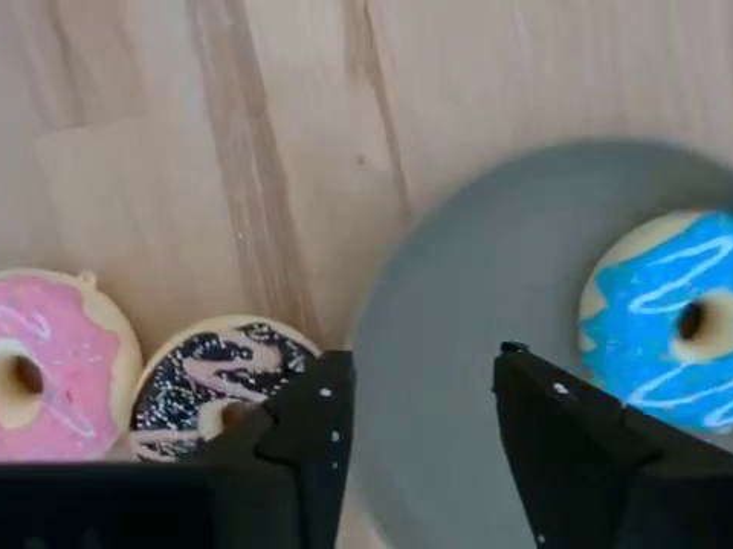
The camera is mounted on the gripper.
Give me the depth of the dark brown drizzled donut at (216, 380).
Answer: roughly 179 mm
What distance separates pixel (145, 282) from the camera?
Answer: roughly 204 mm
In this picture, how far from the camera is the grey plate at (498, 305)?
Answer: roughly 201 mm
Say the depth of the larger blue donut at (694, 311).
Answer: roughly 190 mm
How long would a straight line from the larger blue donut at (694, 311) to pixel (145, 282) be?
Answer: roughly 219 mm
